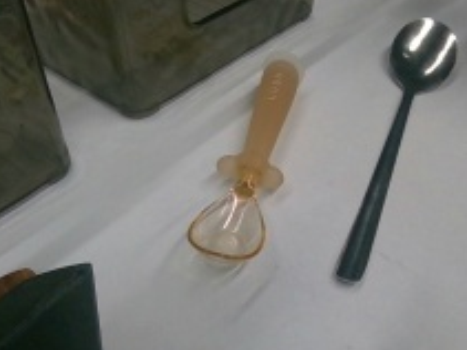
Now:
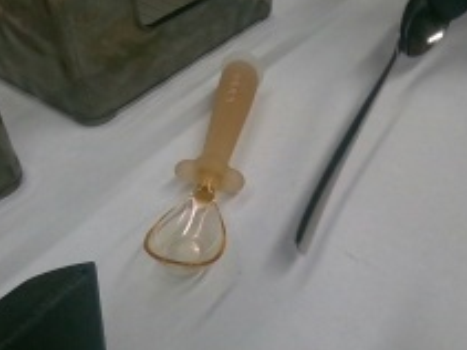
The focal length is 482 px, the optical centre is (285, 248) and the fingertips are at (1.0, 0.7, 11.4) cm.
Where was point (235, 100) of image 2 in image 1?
[276, 99]
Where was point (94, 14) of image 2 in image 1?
[145, 11]
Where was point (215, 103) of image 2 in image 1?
[257, 100]
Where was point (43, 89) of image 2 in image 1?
[91, 81]
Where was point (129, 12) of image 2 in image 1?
[178, 10]
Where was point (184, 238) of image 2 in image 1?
[225, 231]
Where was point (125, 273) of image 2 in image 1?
[166, 262]
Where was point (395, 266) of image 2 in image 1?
[427, 269]
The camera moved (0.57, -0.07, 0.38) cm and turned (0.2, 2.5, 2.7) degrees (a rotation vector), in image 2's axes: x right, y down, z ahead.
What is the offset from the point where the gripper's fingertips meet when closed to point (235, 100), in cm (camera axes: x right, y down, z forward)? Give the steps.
Same point in image 1: (276, 99)
Lens distortion: small
Corrected for the turn = (276, 99) rotated by (-0.2, -2.5, -2.7) degrees = (248, 102)
Disparity in x = 248 - 235 = 13 px
Pixels from centre = 248 - 285 = -37 px
Depth = (focal length * move right - pixels from centre * move ahead) / disparity = (482 * 0.57 - (-37) * 0.38) / 13 = (274.74 - (-14.06)) / 13 = 288.8 / 13 = 22.2 cm
Right of the camera = (x - centre x) * depth / focal length = (235 - 285) * 22.2 / 482 = -2.3 cm
Down from the camera = (y - centre y) * depth / focal length = (100 - 248) * 22.2 / 482 = -6.8 cm
From the fingertips = (right, down, depth) - fingertips = (-2.3, -6.8, 22.2) - (1.0, 0.7, 11.4) = (-3.3, -7.5, 10.8) cm
Would closing now pinch that exact spot? no
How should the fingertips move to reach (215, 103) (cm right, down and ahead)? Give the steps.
Same point in image 1: (257, 100)
Lens distortion: small
Corrected for the turn = (257, 100) rotated by (-0.2, -2.5, -2.7) degrees = (229, 103)
Disparity in x = 229 - 215 = 14 px
Pixels from centre = 229 - 285 = -56 px
Depth = (focal length * move right - pixels from centre * move ahead) / disparity = (482 * 0.57 - (-56) * 0.38) / 14 = (274.74 - (-21.28)) / 14 = 296.02 / 14 = 21.1 cm
Right of the camera = (x - centre x) * depth / focal length = (215 - 285) * 21.1 / 482 = -3.1 cm
Down from the camera = (y - centre y) * depth / focal length = (103 - 248) * 21.1 / 482 = -6.3 cm
From the fingertips = (right, down, depth) - fingertips = (-3.1, -6.3, 21.1) - (1.0, 0.7, 11.4) = (-4.1, -7.0, 9.7) cm
Would closing now pinch that exact spot? no
